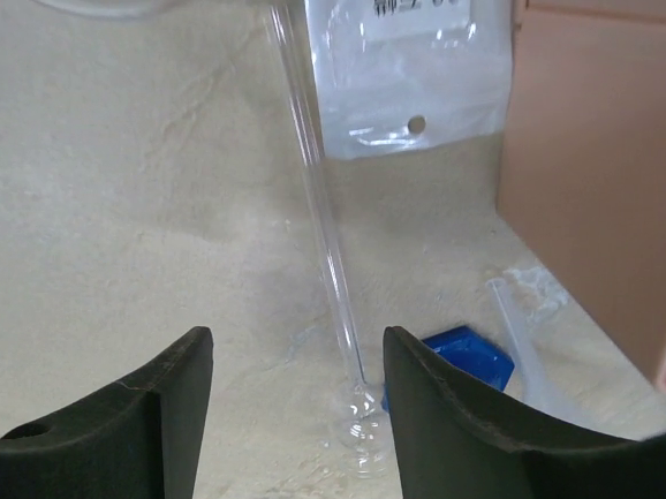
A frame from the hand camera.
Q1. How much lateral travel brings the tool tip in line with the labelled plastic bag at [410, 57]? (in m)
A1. right 0.033 metres

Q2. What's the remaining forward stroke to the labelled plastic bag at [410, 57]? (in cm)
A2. 6.2 centimetres

